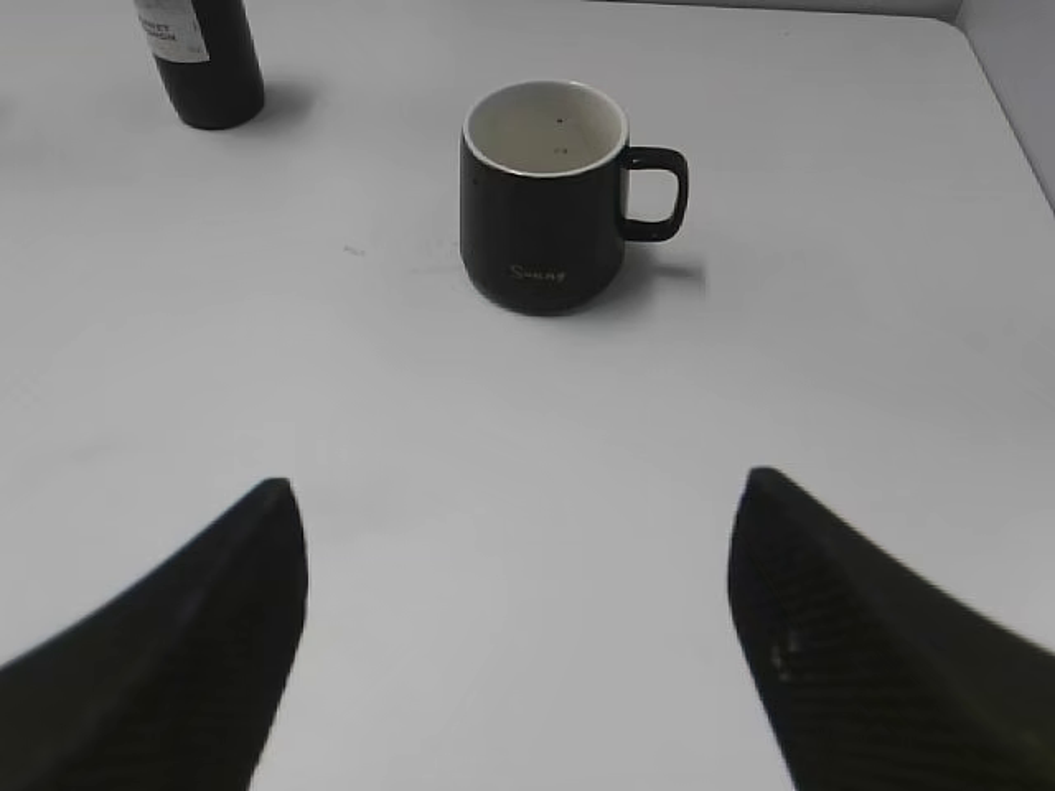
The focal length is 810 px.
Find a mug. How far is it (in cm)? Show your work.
Location: (551, 157)
Endpoints: (574, 83), (574, 307)
Apparent span = 307 − 83 = 224 px
Real span ≈ 11.3 cm
Distance from the camera = focal length × real span ÷ apparent span = 810 × 11.3 ÷ 224 = 40.9 cm
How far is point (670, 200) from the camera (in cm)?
48.6
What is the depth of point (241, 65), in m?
0.503
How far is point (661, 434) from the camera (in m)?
0.382
